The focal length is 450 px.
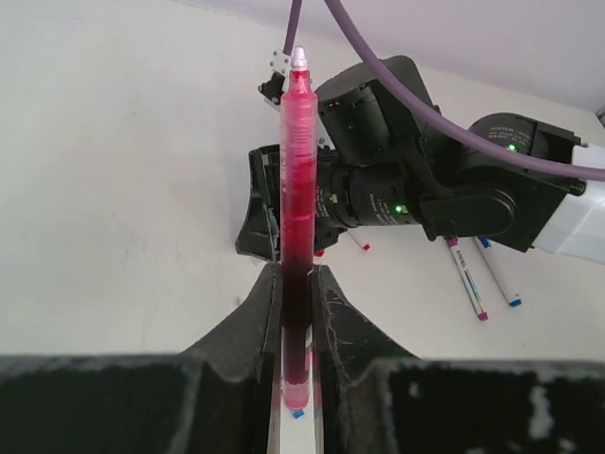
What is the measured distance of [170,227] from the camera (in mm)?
460

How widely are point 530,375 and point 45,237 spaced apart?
1.493ft

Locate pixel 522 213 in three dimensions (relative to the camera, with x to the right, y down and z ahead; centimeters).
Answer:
(13.5, -0.8, 27.3)

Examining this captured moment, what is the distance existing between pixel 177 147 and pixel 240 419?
500 mm

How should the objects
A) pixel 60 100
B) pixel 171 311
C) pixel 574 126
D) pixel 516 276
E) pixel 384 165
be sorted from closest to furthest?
1. pixel 384 165
2. pixel 171 311
3. pixel 60 100
4. pixel 516 276
5. pixel 574 126

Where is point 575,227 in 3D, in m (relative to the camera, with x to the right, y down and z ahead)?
(0.164, 0.000, 0.267)

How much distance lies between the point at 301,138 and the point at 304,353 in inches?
2.72

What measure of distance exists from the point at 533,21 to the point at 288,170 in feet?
2.81

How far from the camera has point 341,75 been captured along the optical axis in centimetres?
30.2

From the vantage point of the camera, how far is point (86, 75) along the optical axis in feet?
1.76

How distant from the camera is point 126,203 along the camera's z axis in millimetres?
458

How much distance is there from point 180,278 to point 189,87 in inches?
10.95

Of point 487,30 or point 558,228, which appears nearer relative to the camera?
point 558,228

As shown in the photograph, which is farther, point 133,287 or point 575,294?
point 575,294

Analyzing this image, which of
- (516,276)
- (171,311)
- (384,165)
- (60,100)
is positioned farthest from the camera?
(516,276)

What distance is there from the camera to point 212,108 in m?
0.57

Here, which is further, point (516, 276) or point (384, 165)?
point (516, 276)

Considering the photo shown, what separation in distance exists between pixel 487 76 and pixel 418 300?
1.873 feet

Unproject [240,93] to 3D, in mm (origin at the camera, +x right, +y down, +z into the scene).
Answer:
(-85, -183, 609)

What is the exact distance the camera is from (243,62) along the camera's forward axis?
0.65 metres

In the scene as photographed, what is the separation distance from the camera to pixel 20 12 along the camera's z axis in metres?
0.56

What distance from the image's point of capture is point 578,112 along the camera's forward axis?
3.077 ft

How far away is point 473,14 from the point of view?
754 mm
